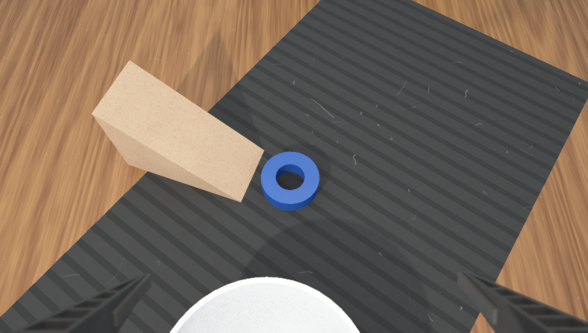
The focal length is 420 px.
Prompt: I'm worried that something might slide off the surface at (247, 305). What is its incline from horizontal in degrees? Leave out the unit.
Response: 61

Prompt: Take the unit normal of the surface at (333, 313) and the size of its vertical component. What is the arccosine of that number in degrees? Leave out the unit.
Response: 79

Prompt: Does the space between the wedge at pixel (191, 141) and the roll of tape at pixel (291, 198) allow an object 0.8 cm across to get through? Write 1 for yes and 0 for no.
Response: 1

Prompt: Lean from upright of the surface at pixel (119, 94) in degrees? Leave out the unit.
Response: 54

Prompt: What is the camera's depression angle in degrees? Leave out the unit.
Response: 62

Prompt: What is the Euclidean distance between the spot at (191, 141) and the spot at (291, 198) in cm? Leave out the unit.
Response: 12.4

